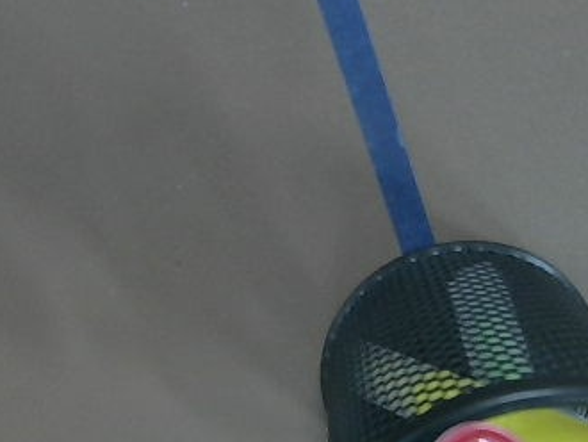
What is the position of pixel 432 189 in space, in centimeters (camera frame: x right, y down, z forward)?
(3.8, -0.9, 23.1)

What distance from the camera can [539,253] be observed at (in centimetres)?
23.5

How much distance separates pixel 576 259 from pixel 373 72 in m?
0.079

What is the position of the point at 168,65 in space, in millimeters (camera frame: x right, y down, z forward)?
(-33, -41, 223)

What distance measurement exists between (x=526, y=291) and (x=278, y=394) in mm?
84

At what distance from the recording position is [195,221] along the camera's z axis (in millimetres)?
235

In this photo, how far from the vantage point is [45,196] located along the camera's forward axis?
234mm

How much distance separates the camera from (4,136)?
22.9cm

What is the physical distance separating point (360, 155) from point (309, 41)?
0.110ft

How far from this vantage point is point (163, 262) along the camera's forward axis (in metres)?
0.238

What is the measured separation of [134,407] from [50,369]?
0.027 meters

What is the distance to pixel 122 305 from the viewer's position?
0.795 ft

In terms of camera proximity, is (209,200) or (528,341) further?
(209,200)

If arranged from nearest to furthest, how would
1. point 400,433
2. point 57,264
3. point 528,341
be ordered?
point 400,433
point 528,341
point 57,264

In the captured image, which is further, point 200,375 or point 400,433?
point 200,375

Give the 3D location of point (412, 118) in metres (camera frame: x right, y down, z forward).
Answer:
(0.032, -0.028, 0.225)

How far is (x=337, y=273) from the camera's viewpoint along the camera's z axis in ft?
0.781

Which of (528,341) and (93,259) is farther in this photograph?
(93,259)

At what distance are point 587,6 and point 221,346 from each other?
0.138 m

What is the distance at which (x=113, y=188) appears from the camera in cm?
23.3

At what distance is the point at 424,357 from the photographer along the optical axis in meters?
0.183

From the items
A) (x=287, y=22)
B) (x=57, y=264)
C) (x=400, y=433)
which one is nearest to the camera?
(x=400, y=433)

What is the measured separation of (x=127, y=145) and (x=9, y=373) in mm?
80
